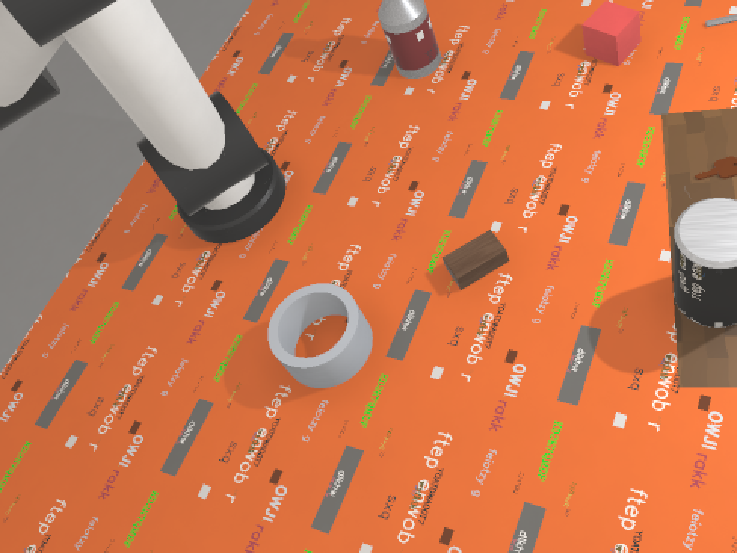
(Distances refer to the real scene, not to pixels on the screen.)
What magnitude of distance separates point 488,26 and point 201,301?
516mm

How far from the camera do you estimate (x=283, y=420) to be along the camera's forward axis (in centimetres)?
83.9

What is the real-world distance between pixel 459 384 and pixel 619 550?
0.696ft

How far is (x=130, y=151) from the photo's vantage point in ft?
8.475

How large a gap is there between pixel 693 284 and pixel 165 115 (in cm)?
52.0

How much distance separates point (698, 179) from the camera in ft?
2.755

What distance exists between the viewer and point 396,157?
0.989 m

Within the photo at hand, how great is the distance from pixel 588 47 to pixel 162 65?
1.693ft

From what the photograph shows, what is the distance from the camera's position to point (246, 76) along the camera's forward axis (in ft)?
3.809

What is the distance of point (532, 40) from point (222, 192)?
438mm

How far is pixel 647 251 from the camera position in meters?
0.814

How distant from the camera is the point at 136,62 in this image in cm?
71.9

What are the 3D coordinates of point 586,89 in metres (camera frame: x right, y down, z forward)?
(0.261, -0.223, 0.956)

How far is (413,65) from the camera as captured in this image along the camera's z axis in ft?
3.398

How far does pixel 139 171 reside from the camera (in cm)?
111.7

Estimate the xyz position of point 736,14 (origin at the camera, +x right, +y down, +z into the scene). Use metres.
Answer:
(0.438, -0.312, 0.939)

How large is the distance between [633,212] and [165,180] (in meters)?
0.507

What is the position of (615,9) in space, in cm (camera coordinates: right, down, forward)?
(29.4, -31.7, 94.6)
